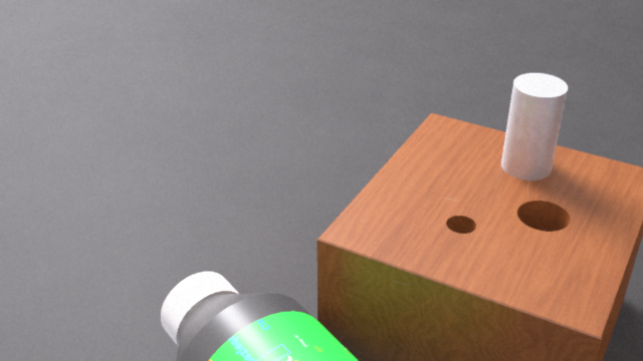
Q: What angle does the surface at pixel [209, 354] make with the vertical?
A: 53 deg
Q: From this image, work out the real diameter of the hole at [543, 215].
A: 1.9 cm
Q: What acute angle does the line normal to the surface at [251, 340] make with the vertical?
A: 12 deg
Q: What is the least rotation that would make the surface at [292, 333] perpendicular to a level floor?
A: 75 deg
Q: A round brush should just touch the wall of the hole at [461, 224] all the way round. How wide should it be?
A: 1.1 cm
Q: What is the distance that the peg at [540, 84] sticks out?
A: 3.7 cm
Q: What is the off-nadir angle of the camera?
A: 56 deg
